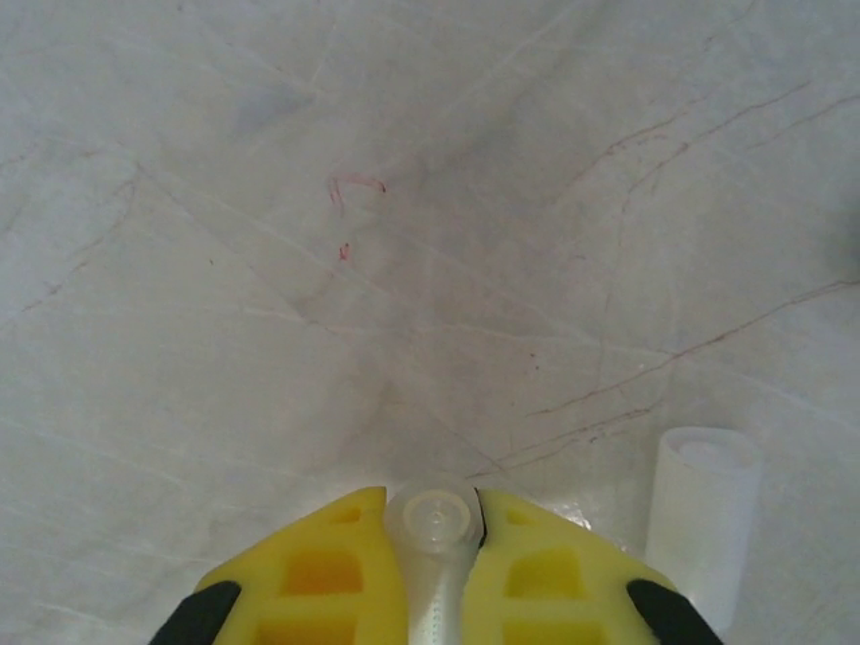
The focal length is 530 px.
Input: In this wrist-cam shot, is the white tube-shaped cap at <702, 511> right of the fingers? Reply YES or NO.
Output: YES
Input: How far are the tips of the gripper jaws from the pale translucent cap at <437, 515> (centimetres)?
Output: 1.5
